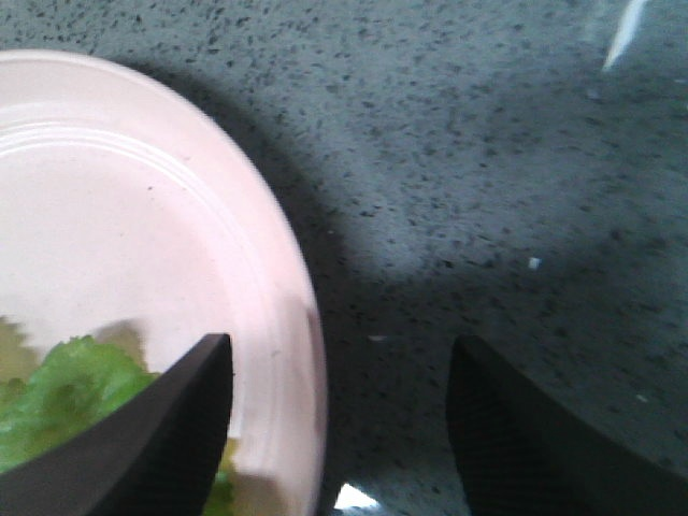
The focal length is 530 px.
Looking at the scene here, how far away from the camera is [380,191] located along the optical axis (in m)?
0.17

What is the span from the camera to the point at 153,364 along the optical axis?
0.17 m

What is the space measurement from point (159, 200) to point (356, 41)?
0.268ft

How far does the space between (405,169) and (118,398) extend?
11.0 cm

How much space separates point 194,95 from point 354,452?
0.12 meters

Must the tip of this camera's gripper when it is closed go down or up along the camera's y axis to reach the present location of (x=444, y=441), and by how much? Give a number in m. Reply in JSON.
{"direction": "down", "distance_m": 0.027}

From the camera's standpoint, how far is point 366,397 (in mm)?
157

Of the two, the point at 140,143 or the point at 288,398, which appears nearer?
the point at 288,398

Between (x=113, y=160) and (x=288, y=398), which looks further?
(x=113, y=160)

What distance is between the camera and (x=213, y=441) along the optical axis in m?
0.10

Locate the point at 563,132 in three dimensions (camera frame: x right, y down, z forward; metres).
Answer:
(0.066, -0.033, 0.161)

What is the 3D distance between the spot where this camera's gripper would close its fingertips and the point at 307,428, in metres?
0.03

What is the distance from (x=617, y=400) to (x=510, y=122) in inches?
3.36

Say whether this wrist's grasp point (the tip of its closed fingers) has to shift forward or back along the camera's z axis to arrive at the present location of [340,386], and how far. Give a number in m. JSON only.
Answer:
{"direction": "forward", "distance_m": 0.038}

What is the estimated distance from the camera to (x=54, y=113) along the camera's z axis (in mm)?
172

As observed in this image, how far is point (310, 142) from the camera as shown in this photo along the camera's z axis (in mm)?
170

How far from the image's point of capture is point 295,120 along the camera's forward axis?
0.562 ft

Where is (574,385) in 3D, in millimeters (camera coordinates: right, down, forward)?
(63, 40, 148)

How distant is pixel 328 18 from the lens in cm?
17.7

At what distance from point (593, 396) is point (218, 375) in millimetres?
103

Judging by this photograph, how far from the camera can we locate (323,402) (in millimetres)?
134

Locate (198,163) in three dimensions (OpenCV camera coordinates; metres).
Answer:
(-0.044, -0.023, 0.159)

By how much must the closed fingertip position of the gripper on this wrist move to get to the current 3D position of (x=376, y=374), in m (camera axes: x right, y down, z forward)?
(0.009, 0.009, 0.037)

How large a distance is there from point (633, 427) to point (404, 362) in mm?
63

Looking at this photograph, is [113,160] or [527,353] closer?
[527,353]
